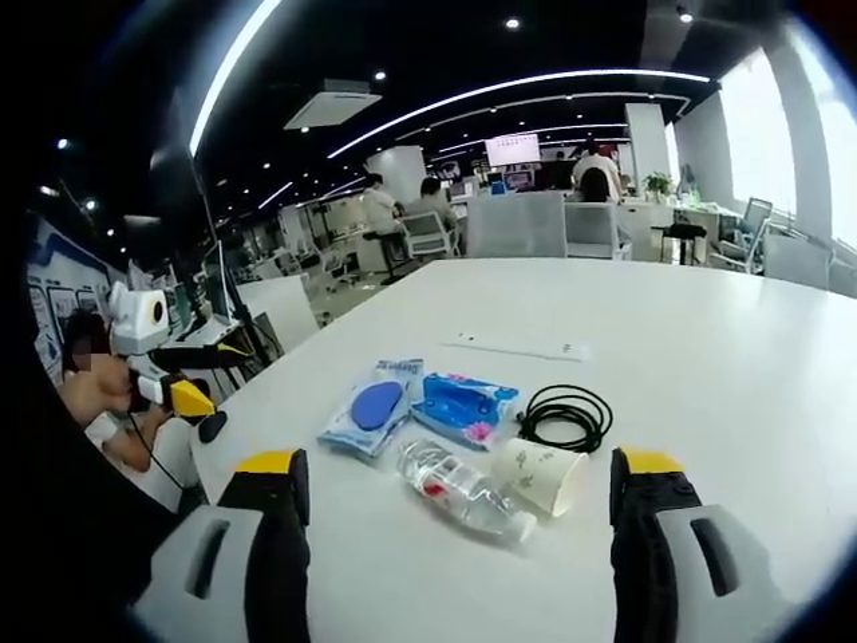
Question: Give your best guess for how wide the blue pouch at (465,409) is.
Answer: 9.0 centimetres

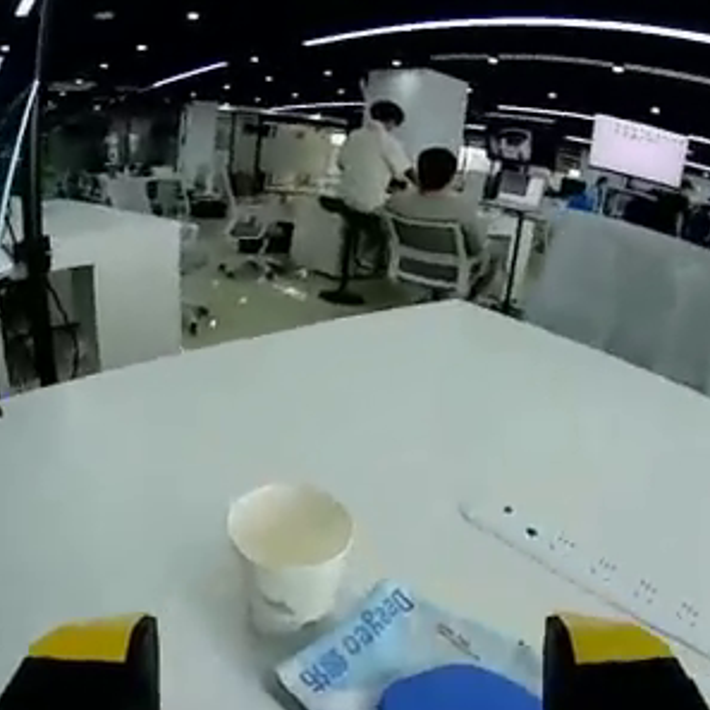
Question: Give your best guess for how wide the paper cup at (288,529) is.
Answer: 6.2 centimetres

